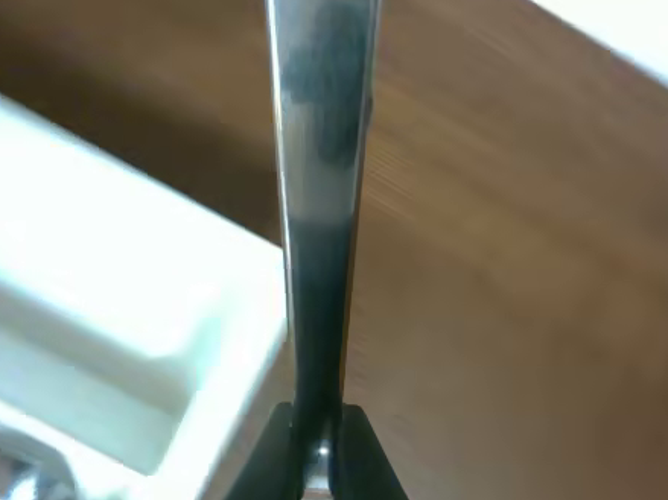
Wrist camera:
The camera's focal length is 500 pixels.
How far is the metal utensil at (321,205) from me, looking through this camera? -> 6.3 centimeters
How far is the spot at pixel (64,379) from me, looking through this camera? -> 25.0 centimeters
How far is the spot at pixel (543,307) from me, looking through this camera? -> 27.4 centimeters
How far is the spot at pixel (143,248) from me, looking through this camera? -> 25.7 centimeters
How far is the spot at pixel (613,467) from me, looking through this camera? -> 27.3 centimeters
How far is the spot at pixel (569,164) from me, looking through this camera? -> 28.0 centimeters
